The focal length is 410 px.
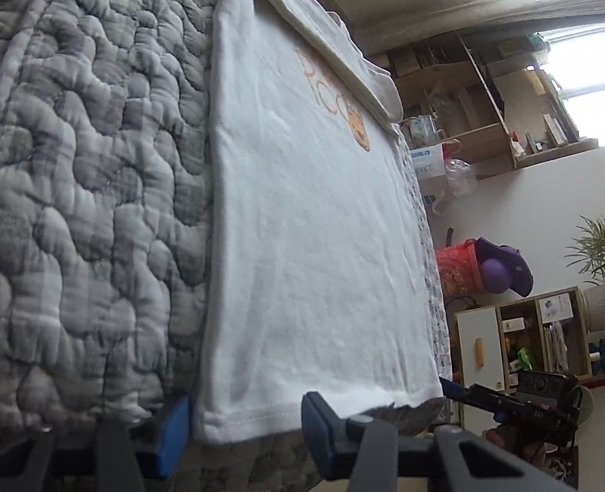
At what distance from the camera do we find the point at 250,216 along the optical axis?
19.1 cm

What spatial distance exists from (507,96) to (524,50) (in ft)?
1.42

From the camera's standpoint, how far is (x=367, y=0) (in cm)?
222.1

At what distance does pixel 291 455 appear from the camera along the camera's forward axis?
7.73 inches

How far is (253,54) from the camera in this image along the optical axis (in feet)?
0.82

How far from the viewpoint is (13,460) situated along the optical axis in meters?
0.07

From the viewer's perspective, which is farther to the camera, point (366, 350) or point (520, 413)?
point (520, 413)

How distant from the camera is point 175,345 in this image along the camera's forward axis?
14.0cm

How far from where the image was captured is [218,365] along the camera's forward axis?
0.15m

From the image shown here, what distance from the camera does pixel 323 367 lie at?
0.722 ft

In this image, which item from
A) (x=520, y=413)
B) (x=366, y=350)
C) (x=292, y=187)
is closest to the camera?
(x=292, y=187)

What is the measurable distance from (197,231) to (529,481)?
14.4 cm

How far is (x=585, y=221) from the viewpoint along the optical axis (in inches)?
66.03

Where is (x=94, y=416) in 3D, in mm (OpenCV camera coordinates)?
(-65, 53, 108)

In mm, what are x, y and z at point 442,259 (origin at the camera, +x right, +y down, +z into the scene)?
(679, 51, 1896)

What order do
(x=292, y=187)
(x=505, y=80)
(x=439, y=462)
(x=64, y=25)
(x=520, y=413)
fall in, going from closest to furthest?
1. (x=439, y=462)
2. (x=64, y=25)
3. (x=292, y=187)
4. (x=520, y=413)
5. (x=505, y=80)

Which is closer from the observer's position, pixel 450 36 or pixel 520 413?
pixel 520 413

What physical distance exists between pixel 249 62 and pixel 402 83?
2479 millimetres

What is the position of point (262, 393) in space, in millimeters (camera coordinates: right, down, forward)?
(-17, 64, 169)

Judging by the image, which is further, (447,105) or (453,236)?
(447,105)

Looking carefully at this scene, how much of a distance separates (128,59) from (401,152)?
0.48 meters

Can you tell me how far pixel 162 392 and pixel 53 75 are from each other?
0.12 meters

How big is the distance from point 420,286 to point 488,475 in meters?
0.38
